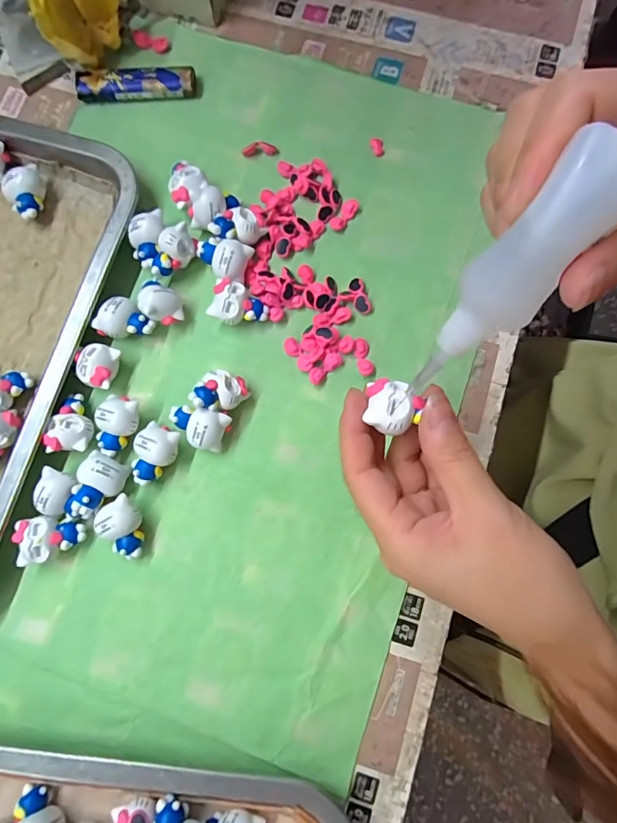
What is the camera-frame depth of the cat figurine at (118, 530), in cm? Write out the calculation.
Edge pixels: (103, 506), (141, 555)
Real size across the view ≈ 3.5 cm
Size in pixels = √((141 - 103)² + (555 - 506)²) = 62 px
Focal length ≈ 450 px
Distance = focal length × real size / size in pixels = 450 × 3.5 / 62 = 25.4 cm
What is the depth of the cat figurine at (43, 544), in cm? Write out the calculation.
Edge pixels: (11, 542), (85, 526)
Real size across the view ≈ 4.3 cm
Size in pixels = √((85 - 11)² + (542 - 526)²) = 76 px
Distance = focal length × real size / size in pixels = 450 × 4.3 / 76 = 25.5 cm
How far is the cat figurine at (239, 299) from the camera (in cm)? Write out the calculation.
Edge pixels: (206, 310), (269, 310)
Real size across the view ≈ 3.9 cm
Size in pixels = 269 - 206 = 63 px
Distance = focal length × real size / size in pixels = 450 × 3.9 / 63 = 27.9 cm
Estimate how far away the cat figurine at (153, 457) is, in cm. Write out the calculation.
Edge pixels: (152, 421), (152, 482)
Real size across the view ≈ 3.5 cm
Size in pixels = 482 - 421 = 61 px
Distance = focal length × real size / size in pixels = 450 × 3.5 / 61 = 25.8 cm
